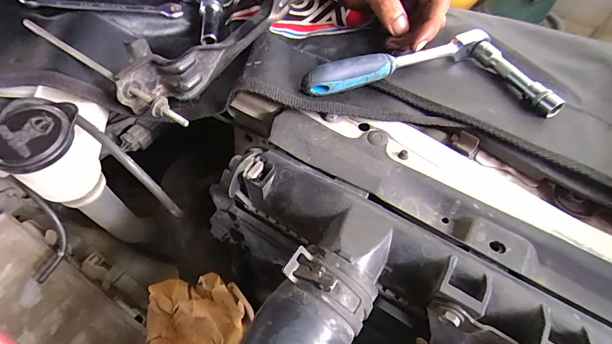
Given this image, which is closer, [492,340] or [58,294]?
[492,340]

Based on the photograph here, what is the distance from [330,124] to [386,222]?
102 millimetres

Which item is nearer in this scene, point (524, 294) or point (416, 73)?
point (524, 294)

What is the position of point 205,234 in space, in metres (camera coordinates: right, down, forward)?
(-0.107, 0.067, 0.364)

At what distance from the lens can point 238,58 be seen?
301 millimetres

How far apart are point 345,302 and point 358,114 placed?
0.495 ft

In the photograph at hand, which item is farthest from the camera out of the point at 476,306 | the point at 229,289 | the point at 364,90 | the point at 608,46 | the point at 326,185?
the point at 608,46

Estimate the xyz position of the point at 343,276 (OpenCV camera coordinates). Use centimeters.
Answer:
(2.0, 5.5, 18.2)

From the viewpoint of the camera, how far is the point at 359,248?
19.8 centimetres

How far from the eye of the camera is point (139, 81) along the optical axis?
0.891 ft

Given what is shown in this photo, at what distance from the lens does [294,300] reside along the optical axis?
17.6cm

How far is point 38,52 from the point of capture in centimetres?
27.5

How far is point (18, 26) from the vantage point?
0.955 feet

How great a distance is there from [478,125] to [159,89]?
0.264m

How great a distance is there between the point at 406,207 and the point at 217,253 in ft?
0.683

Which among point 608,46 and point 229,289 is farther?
point 608,46

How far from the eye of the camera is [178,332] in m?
0.264

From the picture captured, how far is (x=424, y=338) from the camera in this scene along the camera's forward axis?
20.7 centimetres

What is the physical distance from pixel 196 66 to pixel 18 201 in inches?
15.79

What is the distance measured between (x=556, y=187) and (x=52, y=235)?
1.713 feet

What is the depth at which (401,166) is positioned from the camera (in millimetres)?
251

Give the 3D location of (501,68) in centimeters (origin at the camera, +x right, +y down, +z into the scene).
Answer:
(17.9, -9.5, 31.3)

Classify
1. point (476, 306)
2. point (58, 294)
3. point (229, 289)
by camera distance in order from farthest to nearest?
point (58, 294) > point (229, 289) > point (476, 306)
